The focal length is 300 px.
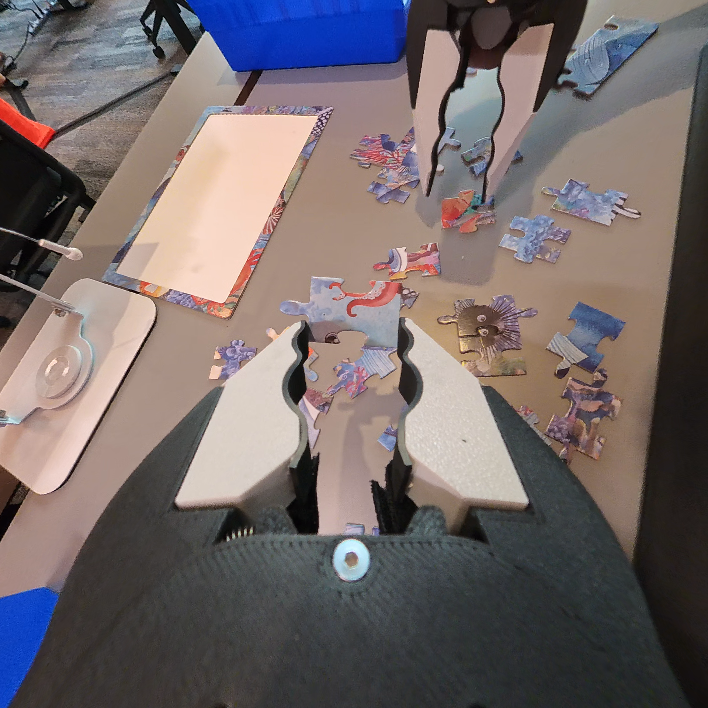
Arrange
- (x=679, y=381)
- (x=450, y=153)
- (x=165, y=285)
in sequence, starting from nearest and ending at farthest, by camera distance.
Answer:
(x=679, y=381) → (x=450, y=153) → (x=165, y=285)

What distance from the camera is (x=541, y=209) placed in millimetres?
264

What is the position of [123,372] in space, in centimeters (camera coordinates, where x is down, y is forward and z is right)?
(2.1, 32.2, -24.9)

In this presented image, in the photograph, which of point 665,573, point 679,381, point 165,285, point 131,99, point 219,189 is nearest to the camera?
point 665,573

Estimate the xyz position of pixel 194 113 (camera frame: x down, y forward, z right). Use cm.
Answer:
(-36.4, 44.9, -24.1)

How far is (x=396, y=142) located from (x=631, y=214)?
0.233 meters

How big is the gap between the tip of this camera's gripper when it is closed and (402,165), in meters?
0.255

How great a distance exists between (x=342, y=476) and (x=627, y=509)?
189mm

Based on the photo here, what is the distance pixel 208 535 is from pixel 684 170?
393mm

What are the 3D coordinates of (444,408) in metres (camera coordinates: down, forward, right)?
(0.015, 0.084, 0.026)

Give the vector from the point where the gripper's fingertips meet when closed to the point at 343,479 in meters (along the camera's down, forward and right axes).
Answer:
(0.115, 0.084, -0.008)

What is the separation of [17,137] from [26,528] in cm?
127.7

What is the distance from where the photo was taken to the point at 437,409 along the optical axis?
8.4 centimetres

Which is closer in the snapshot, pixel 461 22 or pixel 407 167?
pixel 461 22

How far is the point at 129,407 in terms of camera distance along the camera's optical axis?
310 millimetres

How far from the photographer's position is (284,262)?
1.044ft

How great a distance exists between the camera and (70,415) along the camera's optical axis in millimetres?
322

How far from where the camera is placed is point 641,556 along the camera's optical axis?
17.6 cm

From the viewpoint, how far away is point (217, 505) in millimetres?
61

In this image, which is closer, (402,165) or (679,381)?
(679,381)

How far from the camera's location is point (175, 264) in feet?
1.176

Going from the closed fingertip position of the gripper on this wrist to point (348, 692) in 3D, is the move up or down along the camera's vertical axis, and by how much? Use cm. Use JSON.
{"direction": "down", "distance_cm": 5.8}

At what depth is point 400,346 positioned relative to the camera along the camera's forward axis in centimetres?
12.6

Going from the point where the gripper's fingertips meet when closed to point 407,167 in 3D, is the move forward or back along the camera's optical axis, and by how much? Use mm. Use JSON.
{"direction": "forward", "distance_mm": 163}

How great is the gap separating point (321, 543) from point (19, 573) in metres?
0.427

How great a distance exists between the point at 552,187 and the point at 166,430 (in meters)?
0.427
